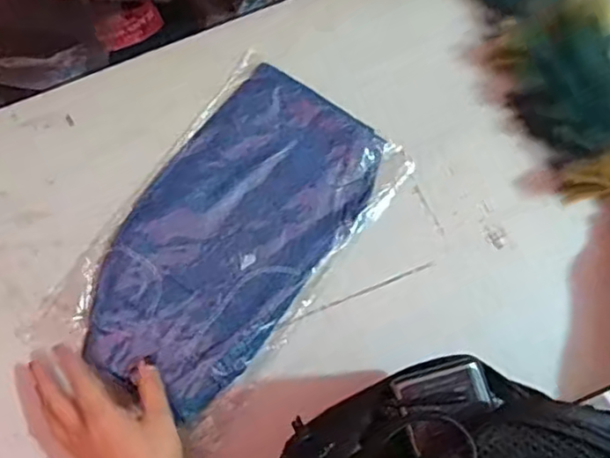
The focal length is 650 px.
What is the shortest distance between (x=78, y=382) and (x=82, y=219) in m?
0.158

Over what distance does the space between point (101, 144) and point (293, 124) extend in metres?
0.180

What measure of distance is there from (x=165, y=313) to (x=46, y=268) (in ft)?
0.391

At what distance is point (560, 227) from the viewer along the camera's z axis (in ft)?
1.901

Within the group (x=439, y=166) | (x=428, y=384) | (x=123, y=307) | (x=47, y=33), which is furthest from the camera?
(x=47, y=33)

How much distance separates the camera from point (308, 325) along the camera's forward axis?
1.845 ft

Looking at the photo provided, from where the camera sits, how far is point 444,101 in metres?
0.607

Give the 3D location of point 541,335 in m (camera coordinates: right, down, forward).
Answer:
(0.206, 0.092, 0.568)

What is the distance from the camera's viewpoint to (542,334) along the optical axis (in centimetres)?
56.8

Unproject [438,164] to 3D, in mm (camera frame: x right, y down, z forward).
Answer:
(123, -59, 599)

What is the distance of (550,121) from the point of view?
58.3 centimetres

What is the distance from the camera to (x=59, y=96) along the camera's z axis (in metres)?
0.613

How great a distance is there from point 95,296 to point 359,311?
23.0 cm

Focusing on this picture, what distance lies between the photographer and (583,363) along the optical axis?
0.559 metres

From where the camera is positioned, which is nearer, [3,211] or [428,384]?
[428,384]

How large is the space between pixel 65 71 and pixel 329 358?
664mm

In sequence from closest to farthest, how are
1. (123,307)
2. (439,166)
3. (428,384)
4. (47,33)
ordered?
(428,384)
(123,307)
(439,166)
(47,33)

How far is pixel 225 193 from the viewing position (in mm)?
582

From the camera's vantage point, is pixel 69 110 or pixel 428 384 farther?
pixel 69 110

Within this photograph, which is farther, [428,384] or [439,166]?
[439,166]

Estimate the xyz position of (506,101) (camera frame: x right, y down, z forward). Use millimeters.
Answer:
(185, -117, 600)

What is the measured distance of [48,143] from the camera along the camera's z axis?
0.601 meters

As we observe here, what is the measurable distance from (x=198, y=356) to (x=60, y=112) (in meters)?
0.266
